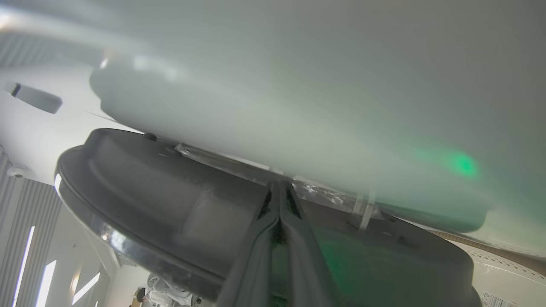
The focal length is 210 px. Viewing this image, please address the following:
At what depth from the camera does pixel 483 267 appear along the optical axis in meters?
0.35
